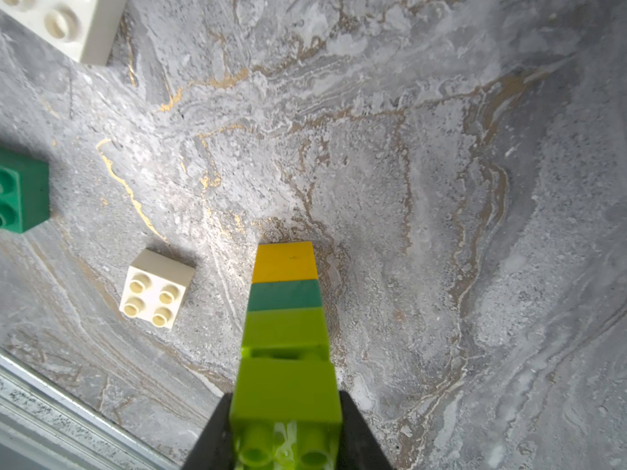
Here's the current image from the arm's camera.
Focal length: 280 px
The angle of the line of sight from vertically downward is 25°.
